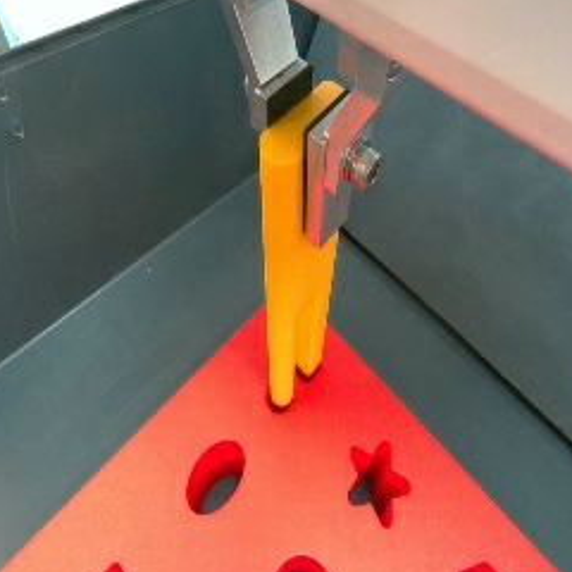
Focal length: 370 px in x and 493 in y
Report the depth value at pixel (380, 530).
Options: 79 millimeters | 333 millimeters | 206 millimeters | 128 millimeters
206 millimeters

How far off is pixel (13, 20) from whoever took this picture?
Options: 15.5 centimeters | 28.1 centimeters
28.1 centimeters

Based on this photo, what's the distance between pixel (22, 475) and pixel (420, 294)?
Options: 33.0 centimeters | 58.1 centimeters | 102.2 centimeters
33.0 centimeters

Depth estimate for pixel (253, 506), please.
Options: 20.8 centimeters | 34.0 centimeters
20.8 centimeters

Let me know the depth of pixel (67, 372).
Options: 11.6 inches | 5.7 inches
11.6 inches

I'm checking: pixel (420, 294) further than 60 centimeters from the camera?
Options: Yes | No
No

